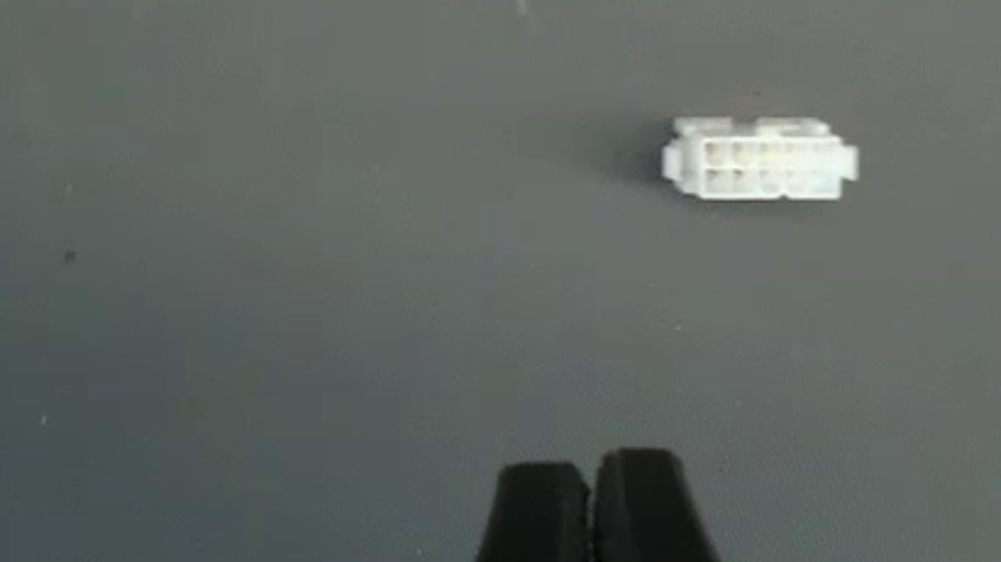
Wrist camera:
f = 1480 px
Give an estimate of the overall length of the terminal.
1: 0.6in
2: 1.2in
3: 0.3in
2

